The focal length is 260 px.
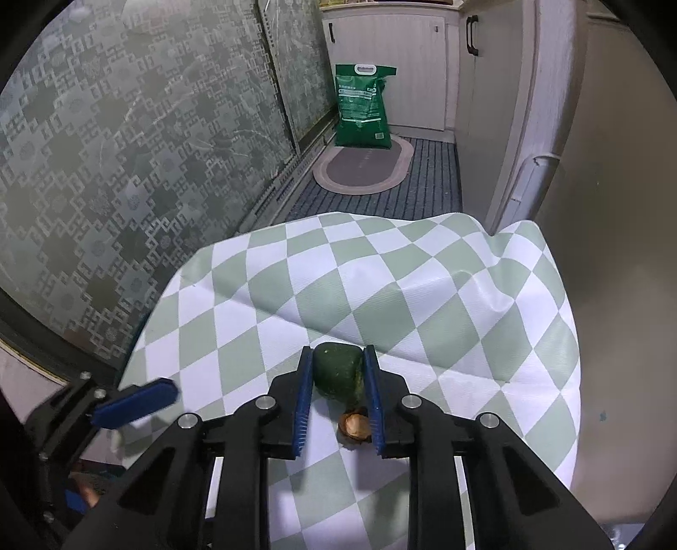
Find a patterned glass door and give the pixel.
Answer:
[127, 169]

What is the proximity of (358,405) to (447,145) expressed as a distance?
130.1 cm

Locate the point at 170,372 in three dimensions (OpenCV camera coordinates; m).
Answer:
(-0.109, 0.057, 0.137)

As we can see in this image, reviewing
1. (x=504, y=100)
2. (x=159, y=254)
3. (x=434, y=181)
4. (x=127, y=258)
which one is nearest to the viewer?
(x=504, y=100)

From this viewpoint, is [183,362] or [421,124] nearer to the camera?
[183,362]

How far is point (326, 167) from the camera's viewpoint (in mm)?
1017

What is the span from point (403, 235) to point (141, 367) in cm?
21.6

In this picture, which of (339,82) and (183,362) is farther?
(339,82)

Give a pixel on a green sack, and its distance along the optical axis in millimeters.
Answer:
[364,111], 959 millimeters

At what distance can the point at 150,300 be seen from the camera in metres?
0.441

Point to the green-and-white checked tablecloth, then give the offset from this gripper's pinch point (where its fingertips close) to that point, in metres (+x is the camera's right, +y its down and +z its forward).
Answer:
(423, 305), offset (0.045, -0.026, 0.006)

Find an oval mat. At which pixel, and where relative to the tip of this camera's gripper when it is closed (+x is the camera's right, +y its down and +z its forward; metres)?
[364, 166], offset (0.108, -0.529, 0.866)

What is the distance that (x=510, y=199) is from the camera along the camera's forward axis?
1.139 ft

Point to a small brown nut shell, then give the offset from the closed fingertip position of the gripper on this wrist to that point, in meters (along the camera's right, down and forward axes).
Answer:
(355,425), offset (0.007, 0.028, -0.021)

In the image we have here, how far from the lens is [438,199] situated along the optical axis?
2.749 feet

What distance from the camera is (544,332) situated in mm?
112

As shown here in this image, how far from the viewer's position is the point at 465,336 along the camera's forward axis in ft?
0.402

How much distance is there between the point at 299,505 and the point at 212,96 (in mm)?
715

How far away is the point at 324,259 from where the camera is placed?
16.2 cm

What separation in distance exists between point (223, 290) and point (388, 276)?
11.0 cm

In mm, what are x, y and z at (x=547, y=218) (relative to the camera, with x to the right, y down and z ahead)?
(306, -97, 278)

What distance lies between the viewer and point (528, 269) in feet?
0.432
